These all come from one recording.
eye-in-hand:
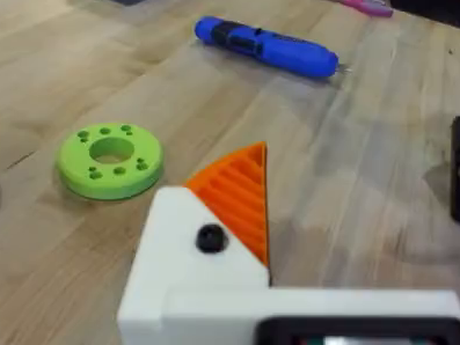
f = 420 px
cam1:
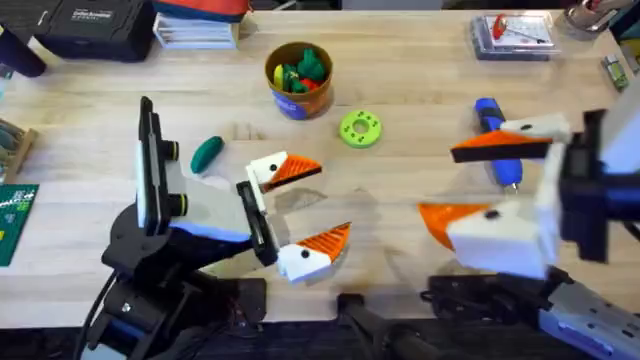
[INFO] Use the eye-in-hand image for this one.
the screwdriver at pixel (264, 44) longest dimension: 21cm
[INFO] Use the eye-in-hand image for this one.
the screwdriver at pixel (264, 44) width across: 4cm
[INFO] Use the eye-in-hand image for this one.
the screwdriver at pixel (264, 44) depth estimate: 58cm
